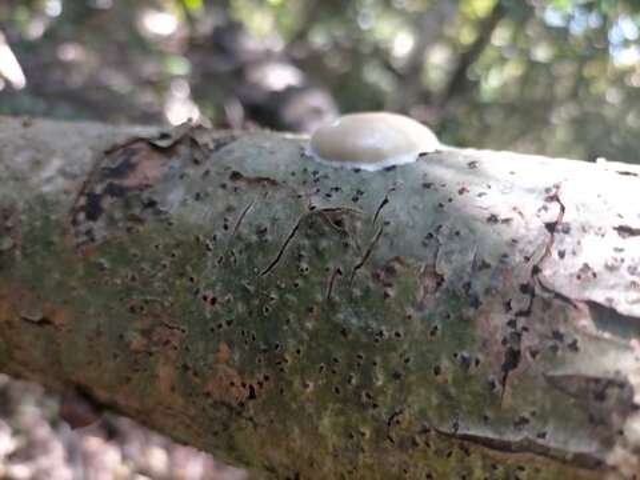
Given the white slime mold at <372, 142> and the crack in bark at <532, 294>, the farther one from the lens is the white slime mold.
At its longest, the white slime mold at <372, 142> measures roughly 3.0 centimetres.
The crack in bark at <532, 294> measures 0.3 centimetres across.
